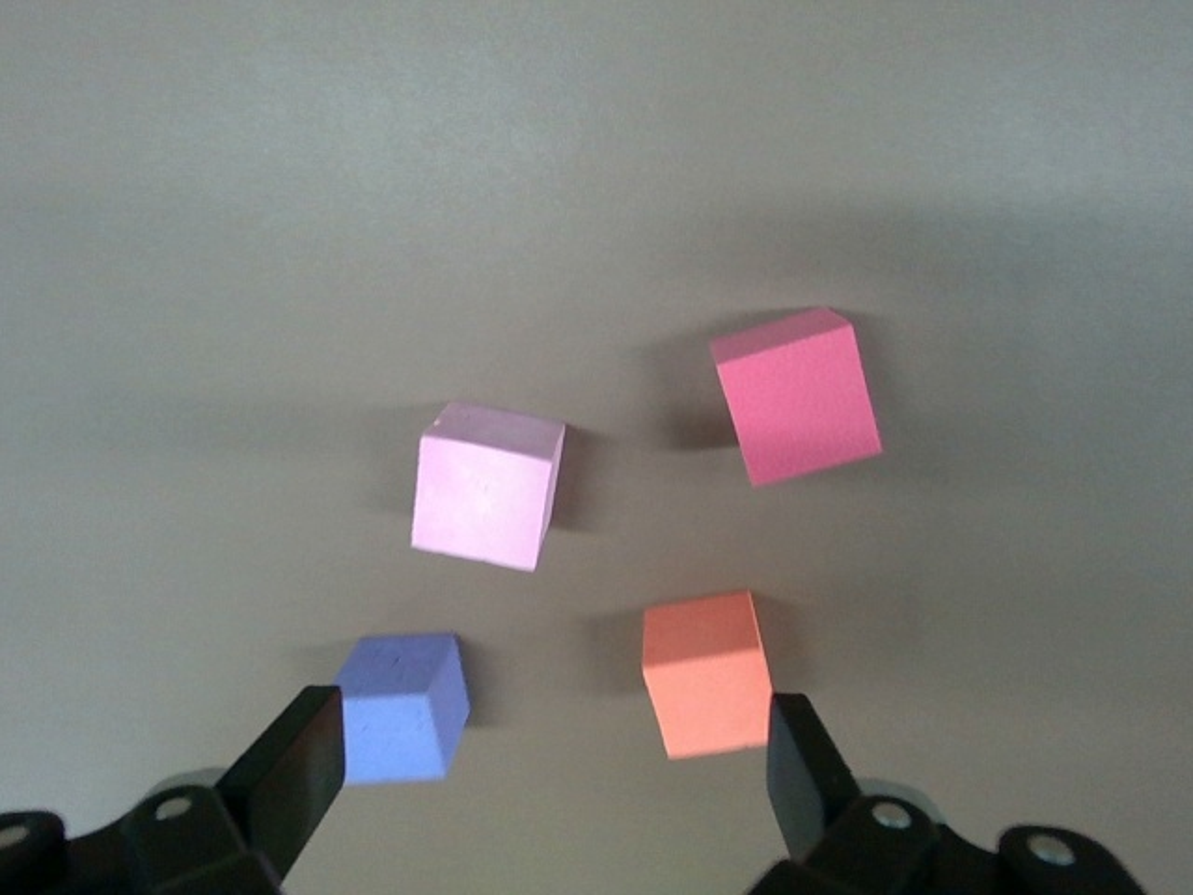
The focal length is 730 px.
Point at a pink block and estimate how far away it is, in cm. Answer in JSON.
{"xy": [793, 381], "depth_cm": 31.2}
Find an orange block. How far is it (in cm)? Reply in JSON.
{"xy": [705, 672], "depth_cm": 36.9}
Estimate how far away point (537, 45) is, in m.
0.33
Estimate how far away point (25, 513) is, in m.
0.43
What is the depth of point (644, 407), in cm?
38.3
